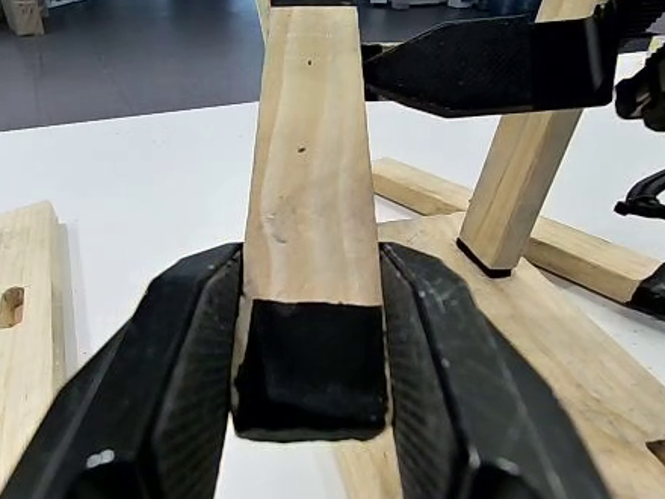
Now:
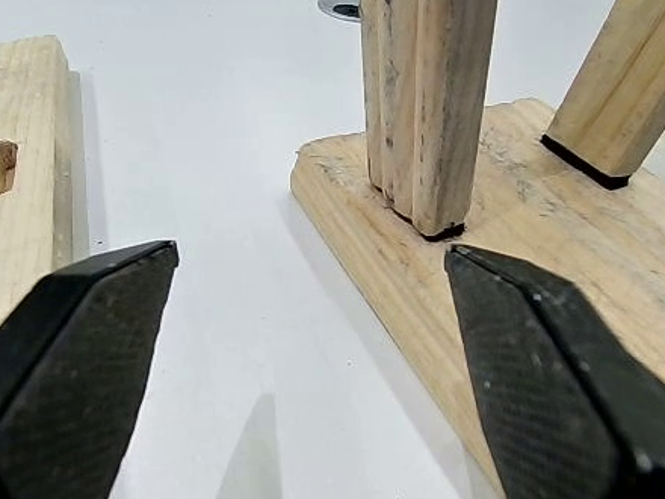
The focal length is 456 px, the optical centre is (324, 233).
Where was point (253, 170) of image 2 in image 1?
hidden
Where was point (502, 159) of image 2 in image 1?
hidden
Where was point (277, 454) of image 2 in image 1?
[217, 486]
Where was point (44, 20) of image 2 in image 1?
[37, 184]
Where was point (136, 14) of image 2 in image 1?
[111, 170]
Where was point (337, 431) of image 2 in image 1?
[262, 465]
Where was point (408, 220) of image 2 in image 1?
moved
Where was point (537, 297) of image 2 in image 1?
on the gripper
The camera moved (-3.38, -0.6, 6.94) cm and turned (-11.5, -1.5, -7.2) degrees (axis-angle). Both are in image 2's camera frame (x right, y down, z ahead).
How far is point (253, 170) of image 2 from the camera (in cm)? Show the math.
Match in image 1: hidden, so can't triangulate
Depth ≈ 21.5 cm
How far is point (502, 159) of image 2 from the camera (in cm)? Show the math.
Match in image 1: hidden, so can't triangulate
Depth ≈ 19.9 cm
